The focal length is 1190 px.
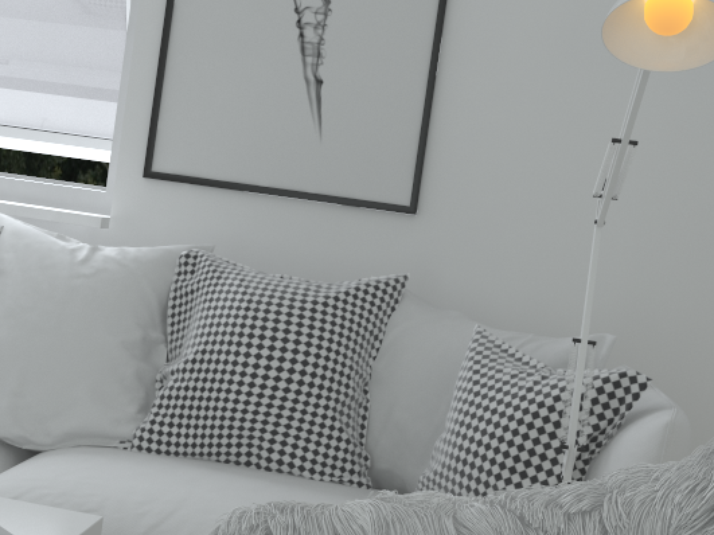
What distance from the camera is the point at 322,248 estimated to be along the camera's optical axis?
10.1ft

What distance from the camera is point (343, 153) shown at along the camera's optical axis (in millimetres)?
3047

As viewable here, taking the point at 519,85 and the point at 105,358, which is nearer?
the point at 105,358

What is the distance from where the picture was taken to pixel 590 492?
1430 mm

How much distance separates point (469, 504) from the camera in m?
1.43

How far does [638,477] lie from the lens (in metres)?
1.43

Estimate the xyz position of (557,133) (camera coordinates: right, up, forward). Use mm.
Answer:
(495, 333, 3003)

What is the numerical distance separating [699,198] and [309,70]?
1012 millimetres

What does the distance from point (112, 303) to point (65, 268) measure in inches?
6.0

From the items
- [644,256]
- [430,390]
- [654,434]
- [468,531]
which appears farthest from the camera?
[644,256]

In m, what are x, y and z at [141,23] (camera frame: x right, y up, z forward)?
(-0.57, 0.64, 3.09)

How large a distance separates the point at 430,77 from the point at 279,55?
1.29ft

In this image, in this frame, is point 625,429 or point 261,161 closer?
point 625,429

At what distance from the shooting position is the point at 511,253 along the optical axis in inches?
119

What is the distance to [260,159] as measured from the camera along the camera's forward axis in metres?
3.07

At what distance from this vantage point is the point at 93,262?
2.69 metres

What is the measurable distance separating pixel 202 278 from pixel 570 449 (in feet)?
3.93

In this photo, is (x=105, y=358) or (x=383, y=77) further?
(x=383, y=77)

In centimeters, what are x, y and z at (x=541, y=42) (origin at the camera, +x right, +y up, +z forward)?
(46, 56, 300)

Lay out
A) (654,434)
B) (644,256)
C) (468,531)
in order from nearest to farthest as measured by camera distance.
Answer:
(468,531) → (654,434) → (644,256)

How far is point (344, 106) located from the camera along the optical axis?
120 inches

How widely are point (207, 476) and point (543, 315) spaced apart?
41.8 inches

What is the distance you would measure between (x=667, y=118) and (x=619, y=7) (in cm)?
169
